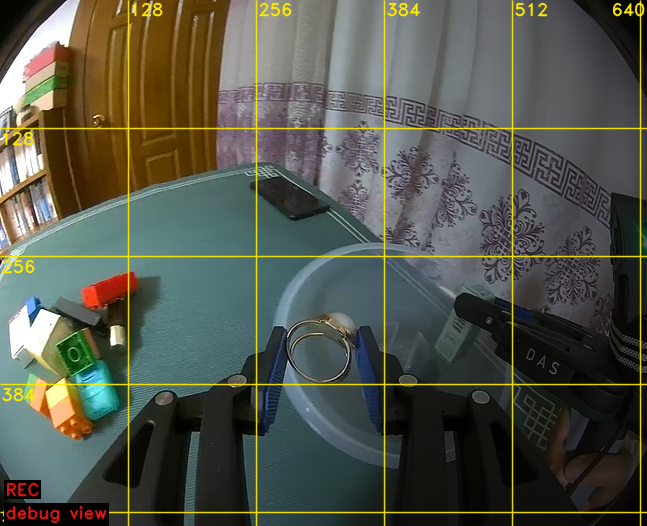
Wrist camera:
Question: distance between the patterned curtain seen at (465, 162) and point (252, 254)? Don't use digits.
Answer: Thirty-five centimetres.

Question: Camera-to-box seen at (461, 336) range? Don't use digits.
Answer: Sixteen centimetres.

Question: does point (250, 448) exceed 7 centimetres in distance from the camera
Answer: Yes.

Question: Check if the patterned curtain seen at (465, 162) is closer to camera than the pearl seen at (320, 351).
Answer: No.

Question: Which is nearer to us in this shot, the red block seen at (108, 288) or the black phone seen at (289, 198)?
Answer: The red block.

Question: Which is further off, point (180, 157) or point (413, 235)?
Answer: Point (180, 157).

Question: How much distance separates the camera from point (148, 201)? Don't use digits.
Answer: Forty centimetres.

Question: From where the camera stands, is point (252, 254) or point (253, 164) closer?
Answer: Point (252, 254).

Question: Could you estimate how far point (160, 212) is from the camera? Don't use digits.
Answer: Thirty-seven centimetres.

